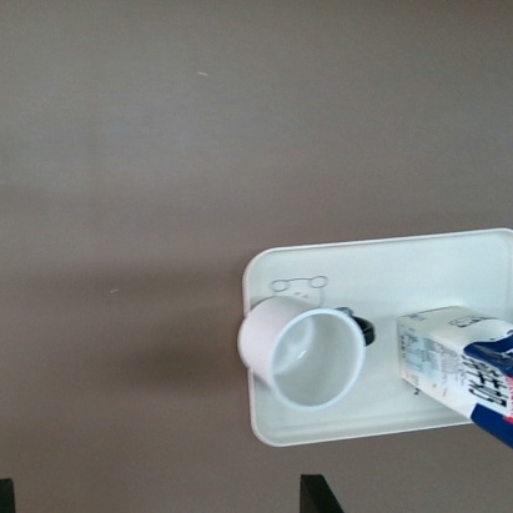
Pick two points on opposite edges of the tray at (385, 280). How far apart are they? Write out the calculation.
Actual size ≈ 22.2 cm
Opposite edges: (380, 240), (398, 433)
Size in pixels = sqrt((398 - 380)^2 + (433 - 240)^2) = 194 px
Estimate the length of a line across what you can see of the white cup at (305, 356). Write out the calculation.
Actual size ≈ 12.0 cm
Opposite edges: (238, 340), (360, 369)
Size in pixels = sqrt((360 - 238)^2 + (369 - 340)^2) = 125 px
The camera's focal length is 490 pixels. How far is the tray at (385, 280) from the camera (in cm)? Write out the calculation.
Distance = focal length * actual size / size in pixels = 490 * 22.2 / 194 = 56.1 cm
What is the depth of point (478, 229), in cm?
50.9
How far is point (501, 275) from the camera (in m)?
0.52
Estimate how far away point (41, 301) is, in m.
0.49
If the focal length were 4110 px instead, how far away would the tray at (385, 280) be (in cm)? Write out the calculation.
Distance = focal length * actual size / size in pixels = 4110 * 22.2 / 194 = 470.3 cm
